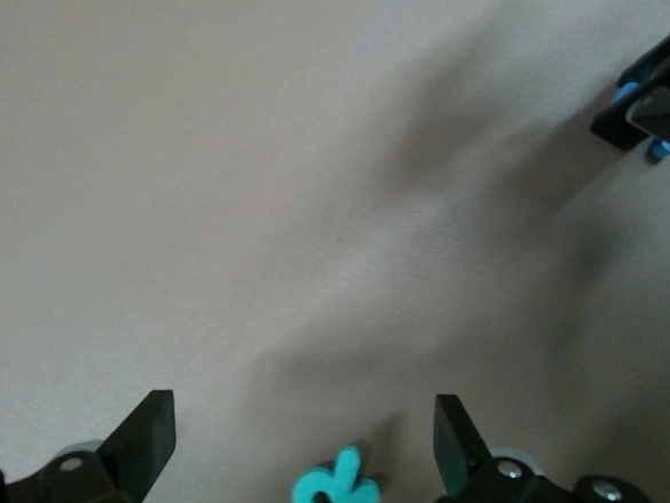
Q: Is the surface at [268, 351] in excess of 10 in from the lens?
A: nope
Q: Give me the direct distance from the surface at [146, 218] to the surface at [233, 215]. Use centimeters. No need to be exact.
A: It comes to 4 cm.
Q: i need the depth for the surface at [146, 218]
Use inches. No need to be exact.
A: The surface at [146, 218] sits about 8 in away.
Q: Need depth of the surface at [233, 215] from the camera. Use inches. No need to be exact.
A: The depth is 8 in.
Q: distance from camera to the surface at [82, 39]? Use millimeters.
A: Somewhere near 229 mm.
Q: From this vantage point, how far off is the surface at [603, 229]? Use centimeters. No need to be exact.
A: Somewhere near 21 cm.
